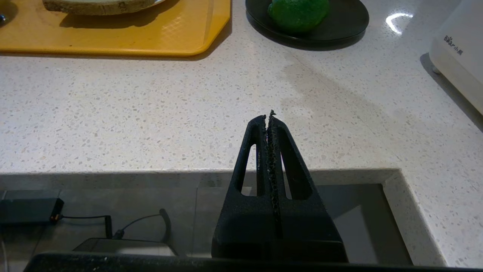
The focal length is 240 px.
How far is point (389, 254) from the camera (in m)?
0.265
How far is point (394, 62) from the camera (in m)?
0.349
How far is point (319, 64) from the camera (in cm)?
33.7
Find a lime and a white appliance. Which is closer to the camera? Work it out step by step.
Lime: pixel (298, 13), depth ≈ 32.6 cm
White appliance: pixel (460, 49), depth ≈ 28.5 cm
Depths: 28.5 < 32.6
Closer to the camera: white appliance
